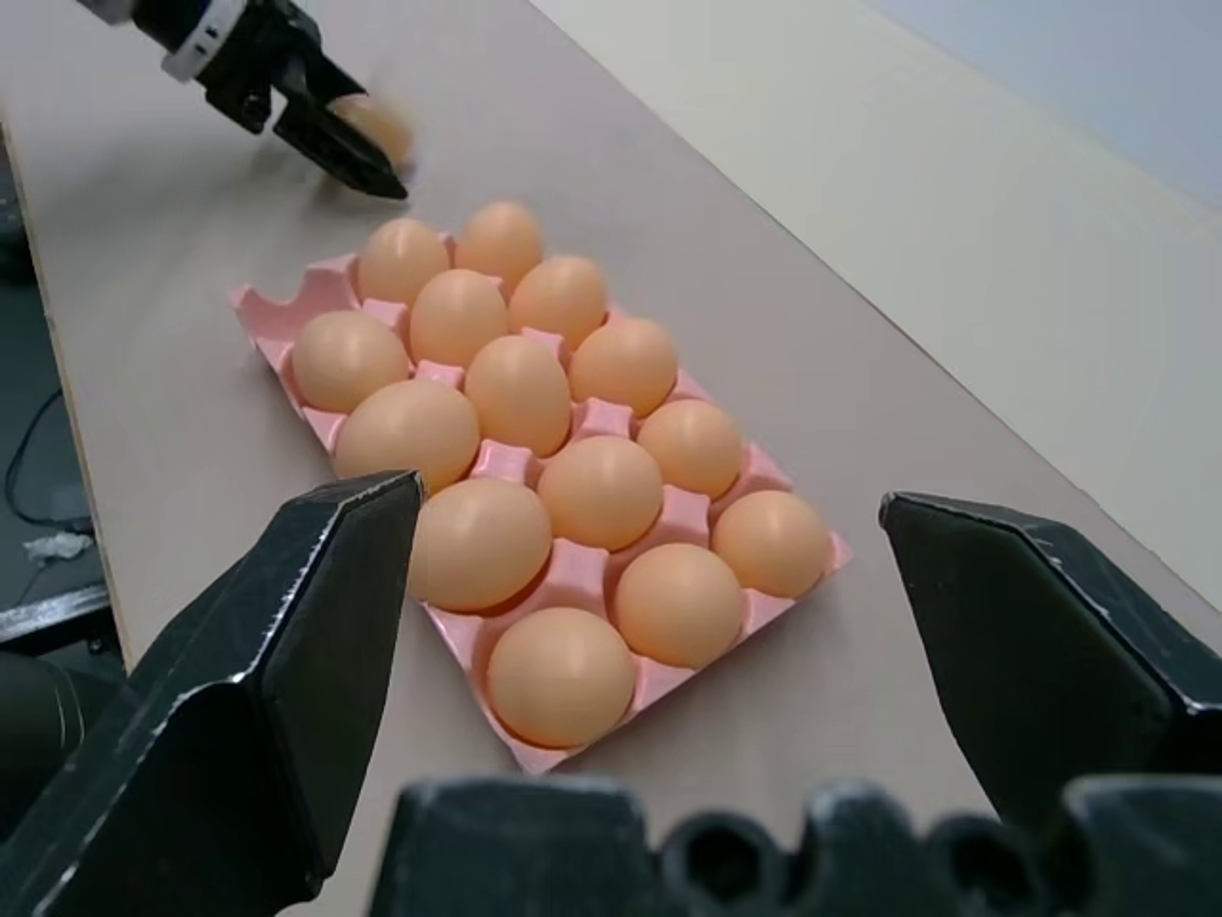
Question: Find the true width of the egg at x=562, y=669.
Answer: The span of the egg at x=562, y=669 from edge to edge is 4 cm.

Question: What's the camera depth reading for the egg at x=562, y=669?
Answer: The camera is separated from the egg at x=562, y=669 by 21 cm.

